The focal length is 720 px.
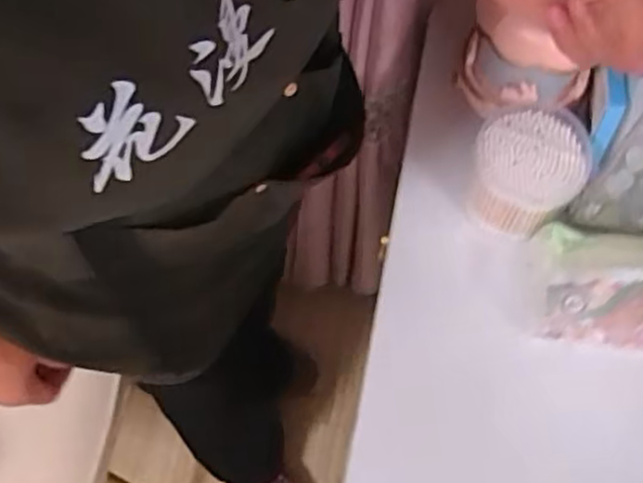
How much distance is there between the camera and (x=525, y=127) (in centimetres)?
58.9

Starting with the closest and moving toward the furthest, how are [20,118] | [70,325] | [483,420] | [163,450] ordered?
[20,118], [70,325], [483,420], [163,450]

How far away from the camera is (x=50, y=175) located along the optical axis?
26.0 centimetres

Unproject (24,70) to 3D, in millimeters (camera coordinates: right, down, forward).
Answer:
(-93, -53, 225)

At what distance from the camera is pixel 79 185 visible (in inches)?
10.83

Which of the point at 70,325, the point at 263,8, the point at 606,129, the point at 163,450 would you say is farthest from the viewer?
the point at 163,450

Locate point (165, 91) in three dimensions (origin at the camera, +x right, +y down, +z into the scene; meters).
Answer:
(-0.057, -0.055, 0.265)

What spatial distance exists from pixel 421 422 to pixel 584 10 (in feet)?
2.243

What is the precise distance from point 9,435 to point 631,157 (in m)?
0.781

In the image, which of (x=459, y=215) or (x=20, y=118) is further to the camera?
(x=459, y=215)

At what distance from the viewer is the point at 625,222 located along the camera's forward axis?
0.602 m

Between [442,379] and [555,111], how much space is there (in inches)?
18.74

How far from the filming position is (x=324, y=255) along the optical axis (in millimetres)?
1251

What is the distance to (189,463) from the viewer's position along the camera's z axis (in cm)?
125.7

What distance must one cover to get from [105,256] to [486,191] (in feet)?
0.990

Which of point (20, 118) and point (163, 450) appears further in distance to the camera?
point (163, 450)

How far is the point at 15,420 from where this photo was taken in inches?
35.75

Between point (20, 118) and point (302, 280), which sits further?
point (302, 280)

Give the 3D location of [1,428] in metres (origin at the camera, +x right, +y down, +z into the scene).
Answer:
(-0.405, 0.236, 0.900)

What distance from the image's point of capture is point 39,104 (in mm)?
237

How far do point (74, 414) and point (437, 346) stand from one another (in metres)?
0.486

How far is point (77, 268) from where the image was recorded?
448mm

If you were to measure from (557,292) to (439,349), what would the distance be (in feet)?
1.481
